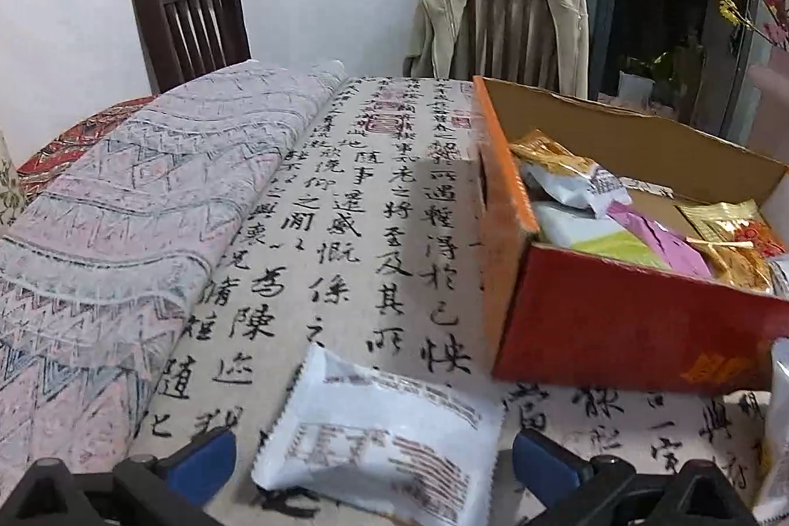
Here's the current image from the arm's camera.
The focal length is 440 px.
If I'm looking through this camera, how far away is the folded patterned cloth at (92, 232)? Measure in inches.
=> 9.5 in from the camera.
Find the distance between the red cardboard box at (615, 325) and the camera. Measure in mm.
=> Roughly 140 mm.
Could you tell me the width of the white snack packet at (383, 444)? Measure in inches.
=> About 2.0 in.
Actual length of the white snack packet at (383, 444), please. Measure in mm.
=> 78 mm or so.
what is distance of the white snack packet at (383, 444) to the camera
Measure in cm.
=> The white snack packet at (383, 444) sits about 13.5 cm away.
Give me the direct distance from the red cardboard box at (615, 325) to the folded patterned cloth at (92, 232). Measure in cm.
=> approx 30.0 cm
